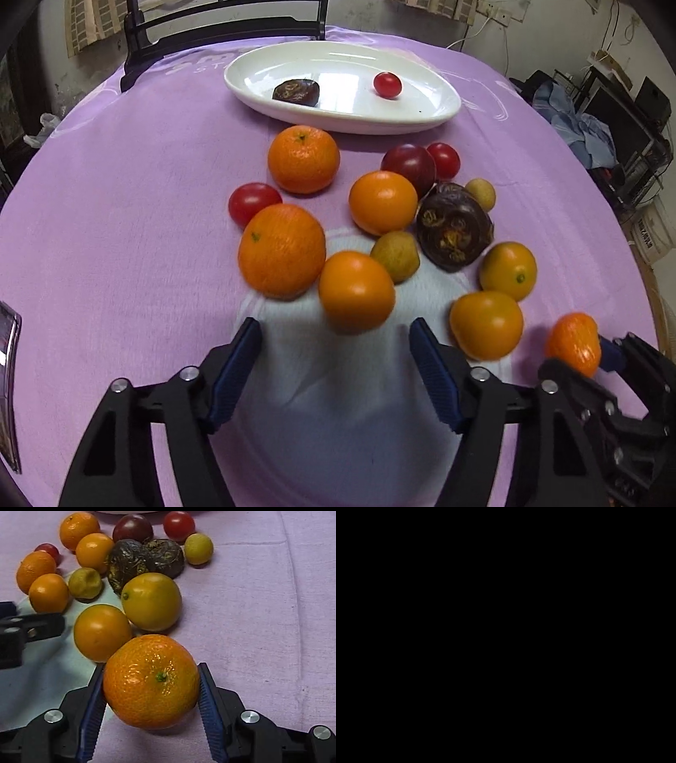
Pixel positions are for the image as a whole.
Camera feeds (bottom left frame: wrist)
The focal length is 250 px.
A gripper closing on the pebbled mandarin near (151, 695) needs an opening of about 41 millimetres.
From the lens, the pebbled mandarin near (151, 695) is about 93 millimetres away.
